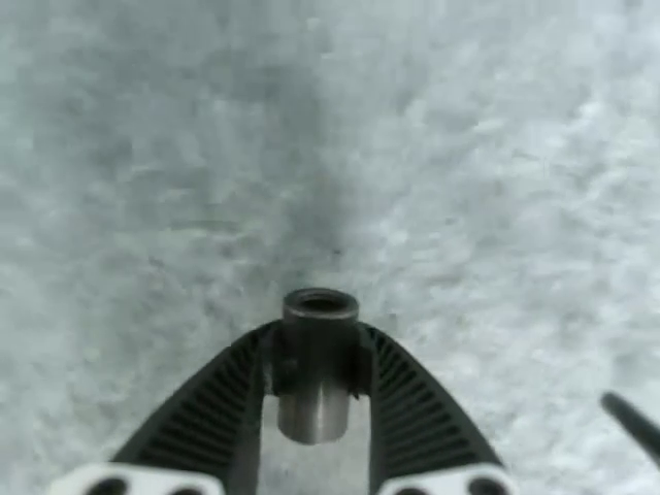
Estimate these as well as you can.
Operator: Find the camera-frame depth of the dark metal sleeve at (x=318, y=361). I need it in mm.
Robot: 110 mm
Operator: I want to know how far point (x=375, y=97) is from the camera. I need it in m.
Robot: 0.130 m
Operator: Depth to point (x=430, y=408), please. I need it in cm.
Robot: 9.3 cm
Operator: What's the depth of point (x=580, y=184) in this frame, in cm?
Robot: 13.3 cm
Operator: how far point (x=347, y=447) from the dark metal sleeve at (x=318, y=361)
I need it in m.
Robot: 0.059 m
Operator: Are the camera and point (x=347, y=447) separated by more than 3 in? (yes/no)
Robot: yes
